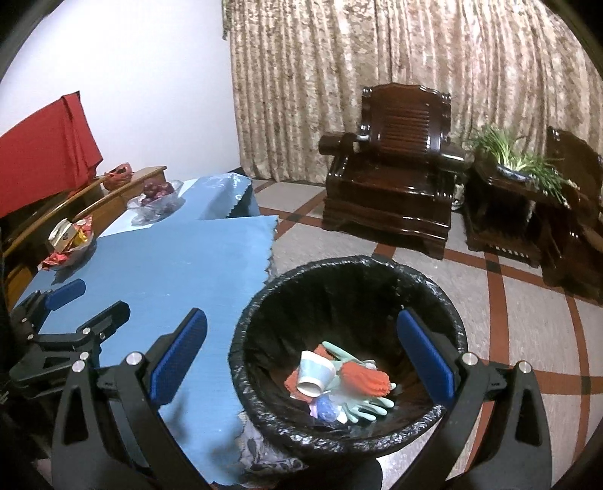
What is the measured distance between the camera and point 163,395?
0.06 metres

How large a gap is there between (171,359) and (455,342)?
0.33m

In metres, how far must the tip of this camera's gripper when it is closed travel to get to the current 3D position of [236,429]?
0.23

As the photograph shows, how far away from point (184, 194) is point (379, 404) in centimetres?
109.4

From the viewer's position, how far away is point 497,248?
3.812ft

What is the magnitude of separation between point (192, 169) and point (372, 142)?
1.74 metres

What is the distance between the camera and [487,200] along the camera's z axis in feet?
3.37

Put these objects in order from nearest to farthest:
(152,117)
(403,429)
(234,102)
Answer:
(403,429)
(152,117)
(234,102)

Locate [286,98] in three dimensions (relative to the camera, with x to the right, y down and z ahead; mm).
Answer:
(-160, -1486, 1968)

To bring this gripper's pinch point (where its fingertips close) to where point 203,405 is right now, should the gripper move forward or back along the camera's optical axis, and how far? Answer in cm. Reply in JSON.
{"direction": "forward", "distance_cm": 11.2}

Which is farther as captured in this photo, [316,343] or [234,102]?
[234,102]

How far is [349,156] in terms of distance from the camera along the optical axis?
1340 mm

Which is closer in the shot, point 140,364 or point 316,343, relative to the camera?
point 140,364

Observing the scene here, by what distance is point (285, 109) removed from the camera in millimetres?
2042

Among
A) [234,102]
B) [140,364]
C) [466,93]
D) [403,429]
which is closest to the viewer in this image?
[140,364]

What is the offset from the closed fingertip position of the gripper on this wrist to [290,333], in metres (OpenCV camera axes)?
(-0.024, 0.127, 0.285)

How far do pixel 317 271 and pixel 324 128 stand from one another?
6.485ft

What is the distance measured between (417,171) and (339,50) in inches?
50.44

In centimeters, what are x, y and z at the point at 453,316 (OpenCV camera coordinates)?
(23.0, 10.6, 28.5)

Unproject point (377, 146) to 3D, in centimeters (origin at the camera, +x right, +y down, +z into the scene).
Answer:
(56.7, -76.4, 156.9)

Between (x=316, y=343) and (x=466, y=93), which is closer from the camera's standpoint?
(x=316, y=343)

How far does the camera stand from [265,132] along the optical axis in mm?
2304

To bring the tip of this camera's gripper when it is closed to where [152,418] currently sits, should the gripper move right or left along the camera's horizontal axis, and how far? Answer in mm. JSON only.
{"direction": "left", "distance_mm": 46}

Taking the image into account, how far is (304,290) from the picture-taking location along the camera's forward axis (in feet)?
1.37

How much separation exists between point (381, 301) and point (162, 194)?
33.62 inches

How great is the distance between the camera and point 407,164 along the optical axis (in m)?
1.51

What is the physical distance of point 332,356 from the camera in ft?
1.55
